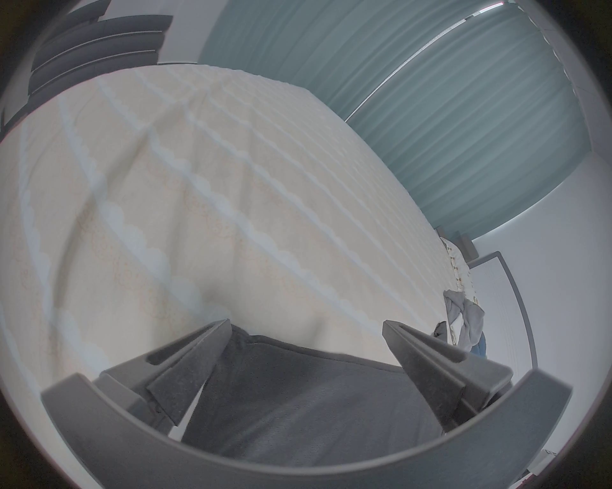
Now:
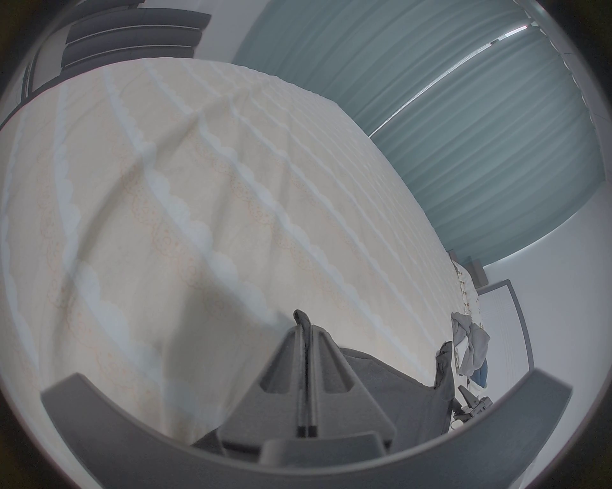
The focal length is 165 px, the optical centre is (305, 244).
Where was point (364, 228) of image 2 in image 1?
[340, 220]
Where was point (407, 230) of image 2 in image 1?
[390, 213]
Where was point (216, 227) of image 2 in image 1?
[173, 251]
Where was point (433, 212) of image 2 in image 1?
[417, 191]
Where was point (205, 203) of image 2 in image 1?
[159, 227]
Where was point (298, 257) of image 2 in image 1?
[265, 266]
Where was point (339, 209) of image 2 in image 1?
[311, 205]
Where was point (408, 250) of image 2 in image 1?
[392, 235]
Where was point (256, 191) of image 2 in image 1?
[213, 202]
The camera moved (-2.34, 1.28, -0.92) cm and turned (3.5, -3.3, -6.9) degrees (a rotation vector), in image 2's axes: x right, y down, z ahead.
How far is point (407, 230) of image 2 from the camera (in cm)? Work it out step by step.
Same point in image 1: (390, 213)
Lens distortion: too large to triangulate
Depth by eye ~ 44.5 cm
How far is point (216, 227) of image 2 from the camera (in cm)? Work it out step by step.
Same point in image 1: (173, 251)
Lens distortion: too large to triangulate
Depth by eye ~ 11.5 cm
